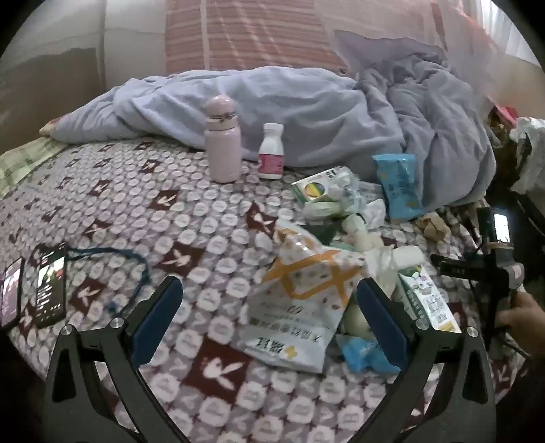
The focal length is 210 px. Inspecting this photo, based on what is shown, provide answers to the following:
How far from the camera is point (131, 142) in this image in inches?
21.62

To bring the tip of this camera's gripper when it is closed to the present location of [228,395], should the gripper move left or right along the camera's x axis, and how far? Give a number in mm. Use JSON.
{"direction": "left", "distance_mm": 36}

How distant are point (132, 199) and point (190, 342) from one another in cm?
30.2

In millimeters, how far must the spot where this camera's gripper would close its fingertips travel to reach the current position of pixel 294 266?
32

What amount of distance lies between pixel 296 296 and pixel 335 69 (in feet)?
4.882

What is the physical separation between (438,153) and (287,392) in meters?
0.433

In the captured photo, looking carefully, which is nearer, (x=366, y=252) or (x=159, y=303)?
(x=159, y=303)

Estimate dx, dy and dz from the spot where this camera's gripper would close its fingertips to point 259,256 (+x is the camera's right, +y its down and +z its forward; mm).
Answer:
(-13, 8, 134)

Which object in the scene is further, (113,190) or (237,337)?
(113,190)

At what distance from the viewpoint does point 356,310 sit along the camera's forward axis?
0.174m

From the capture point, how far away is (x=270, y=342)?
0.166m

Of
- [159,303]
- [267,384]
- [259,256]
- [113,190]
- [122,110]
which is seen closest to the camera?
[159,303]

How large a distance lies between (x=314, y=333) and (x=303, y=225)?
186 mm

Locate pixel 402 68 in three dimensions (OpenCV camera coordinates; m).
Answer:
(0.326, -0.378, 0.329)

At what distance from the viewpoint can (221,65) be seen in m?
1.109

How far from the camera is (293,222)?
32.9 cm

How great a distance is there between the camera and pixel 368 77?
14.57 inches

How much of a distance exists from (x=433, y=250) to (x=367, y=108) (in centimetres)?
28.5

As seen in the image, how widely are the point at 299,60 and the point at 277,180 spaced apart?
3.882 ft

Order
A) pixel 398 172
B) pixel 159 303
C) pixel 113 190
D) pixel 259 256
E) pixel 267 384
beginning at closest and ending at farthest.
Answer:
pixel 159 303, pixel 267 384, pixel 259 256, pixel 398 172, pixel 113 190

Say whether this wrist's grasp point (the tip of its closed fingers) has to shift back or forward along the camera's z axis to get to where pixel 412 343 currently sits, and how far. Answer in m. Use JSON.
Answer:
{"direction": "back", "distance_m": 0.074}

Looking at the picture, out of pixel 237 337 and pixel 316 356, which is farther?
pixel 237 337

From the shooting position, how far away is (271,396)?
0.454 ft

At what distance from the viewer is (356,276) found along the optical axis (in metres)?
0.173

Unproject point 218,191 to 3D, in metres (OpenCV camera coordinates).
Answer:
(-0.093, -0.058, 0.374)

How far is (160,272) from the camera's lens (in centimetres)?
22.9

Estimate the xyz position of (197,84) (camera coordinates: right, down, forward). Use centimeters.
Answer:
(-20.8, -39.7, 48.3)
